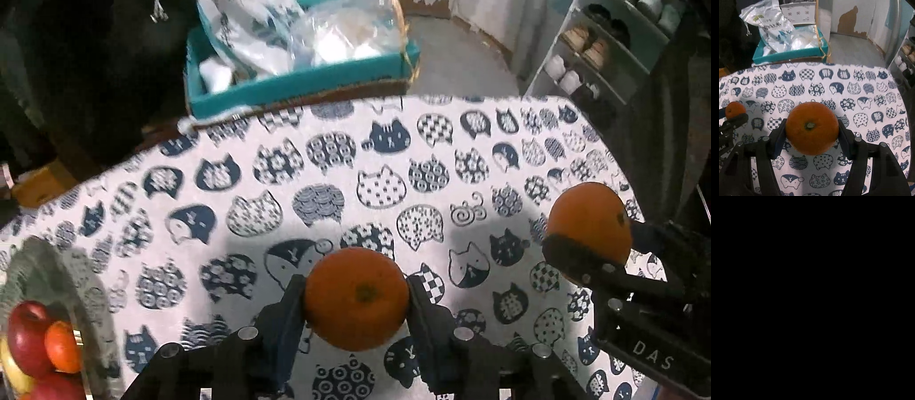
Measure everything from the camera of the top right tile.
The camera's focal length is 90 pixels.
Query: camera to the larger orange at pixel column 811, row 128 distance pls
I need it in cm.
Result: 8.1 cm
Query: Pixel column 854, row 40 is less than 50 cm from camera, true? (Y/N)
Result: N
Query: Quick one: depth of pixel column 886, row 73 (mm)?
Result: 255 mm
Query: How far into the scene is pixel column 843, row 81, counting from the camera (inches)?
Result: 9.7 in
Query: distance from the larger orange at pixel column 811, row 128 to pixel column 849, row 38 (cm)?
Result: 158.5 cm
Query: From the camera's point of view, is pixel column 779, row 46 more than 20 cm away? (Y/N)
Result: Y
